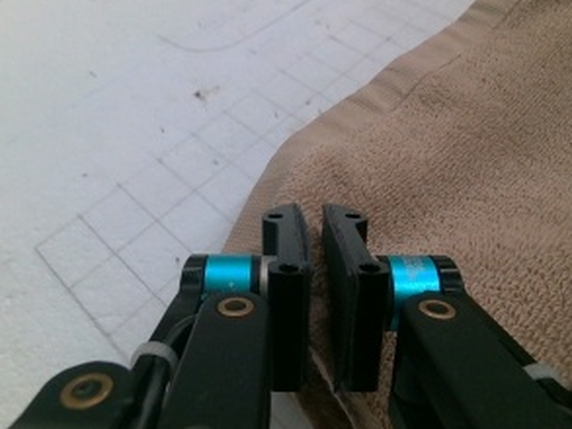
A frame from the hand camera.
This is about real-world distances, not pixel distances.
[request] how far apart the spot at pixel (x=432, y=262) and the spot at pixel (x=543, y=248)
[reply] 6.7 cm
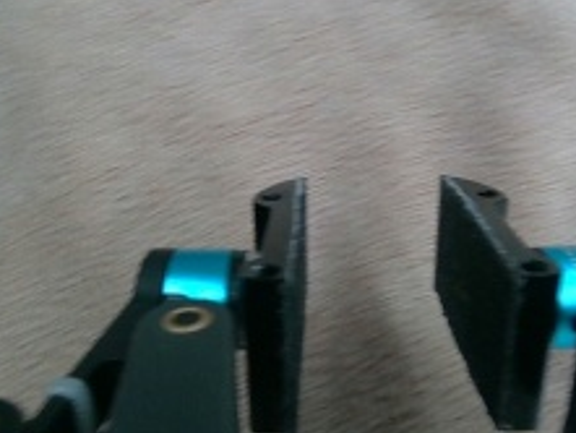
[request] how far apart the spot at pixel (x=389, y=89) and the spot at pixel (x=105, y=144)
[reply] 8.6 cm
